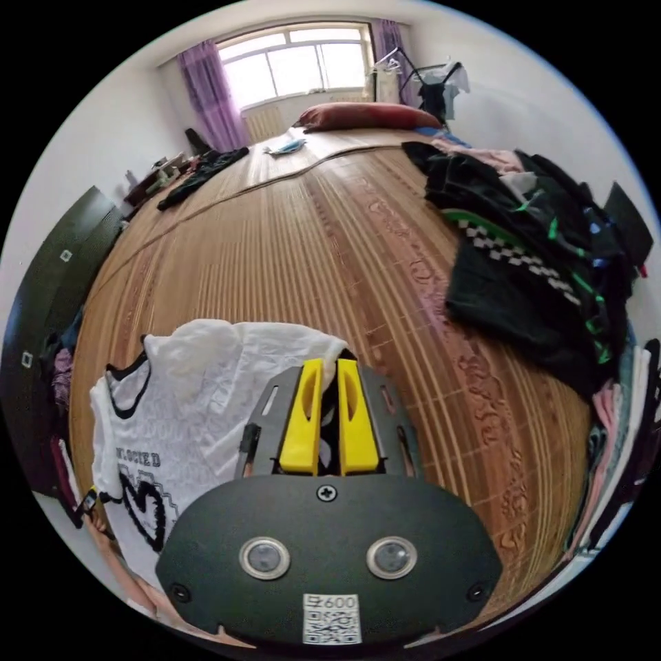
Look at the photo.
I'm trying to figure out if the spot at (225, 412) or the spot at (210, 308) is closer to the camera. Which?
spot at (225, 412)
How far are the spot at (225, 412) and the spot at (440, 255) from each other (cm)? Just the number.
37.5
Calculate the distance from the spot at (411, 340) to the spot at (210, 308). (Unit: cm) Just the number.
33.5
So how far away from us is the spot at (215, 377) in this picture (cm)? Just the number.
24.3
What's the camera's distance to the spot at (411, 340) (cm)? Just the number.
22.1
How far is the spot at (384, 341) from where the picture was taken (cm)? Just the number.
23.5
